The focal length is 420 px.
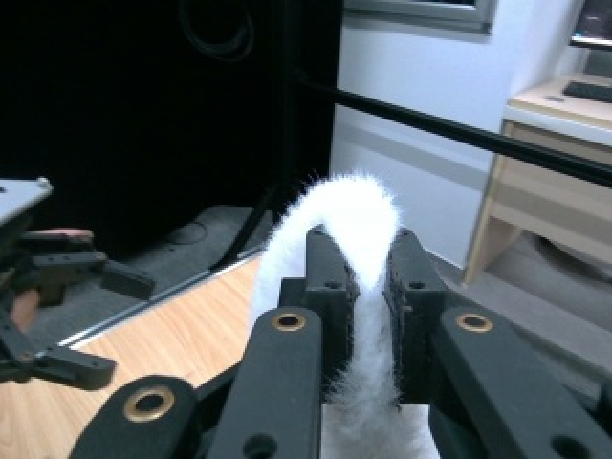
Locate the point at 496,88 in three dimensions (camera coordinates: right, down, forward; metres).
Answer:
(0.584, -0.431, 1.246)

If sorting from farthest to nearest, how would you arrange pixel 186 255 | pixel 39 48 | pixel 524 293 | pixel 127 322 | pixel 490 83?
pixel 186 255
pixel 524 293
pixel 490 83
pixel 39 48
pixel 127 322

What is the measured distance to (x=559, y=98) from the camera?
124.9 cm

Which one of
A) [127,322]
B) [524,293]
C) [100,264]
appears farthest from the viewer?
[524,293]

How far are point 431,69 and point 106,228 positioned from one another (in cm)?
126.7

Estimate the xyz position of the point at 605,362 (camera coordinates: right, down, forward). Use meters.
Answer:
(0.966, 0.430, 1.293)

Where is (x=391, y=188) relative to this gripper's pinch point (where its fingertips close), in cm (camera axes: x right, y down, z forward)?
(33.8, -17.5, 158.6)

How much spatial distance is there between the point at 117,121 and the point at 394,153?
996mm

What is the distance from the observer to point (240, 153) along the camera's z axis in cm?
180.7

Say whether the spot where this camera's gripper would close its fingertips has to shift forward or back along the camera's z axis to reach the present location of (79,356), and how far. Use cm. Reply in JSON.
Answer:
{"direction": "forward", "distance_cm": 14.0}

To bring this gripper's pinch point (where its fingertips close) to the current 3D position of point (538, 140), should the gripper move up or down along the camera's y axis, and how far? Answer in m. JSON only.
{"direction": "up", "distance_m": 0.276}

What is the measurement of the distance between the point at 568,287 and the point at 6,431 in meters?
1.78

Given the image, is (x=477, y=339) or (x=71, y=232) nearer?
(x=477, y=339)

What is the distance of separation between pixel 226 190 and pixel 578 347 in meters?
1.48

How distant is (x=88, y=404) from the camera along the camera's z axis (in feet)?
1.68

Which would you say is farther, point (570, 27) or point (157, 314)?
point (570, 27)

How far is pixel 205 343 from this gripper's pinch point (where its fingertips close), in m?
0.53

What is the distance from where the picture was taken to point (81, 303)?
1.48 meters

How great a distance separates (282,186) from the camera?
167.1cm

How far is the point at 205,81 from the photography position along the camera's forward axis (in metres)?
1.52

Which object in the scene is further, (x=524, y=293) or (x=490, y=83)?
(x=524, y=293)

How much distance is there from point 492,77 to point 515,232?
83.2 cm

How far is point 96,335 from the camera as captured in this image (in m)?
0.61

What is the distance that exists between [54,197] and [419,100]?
4.110ft

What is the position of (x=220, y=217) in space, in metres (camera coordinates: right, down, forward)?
(-0.408, -0.060, 2.025)

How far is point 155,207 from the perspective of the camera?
1640 millimetres

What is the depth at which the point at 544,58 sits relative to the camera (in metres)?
1.31
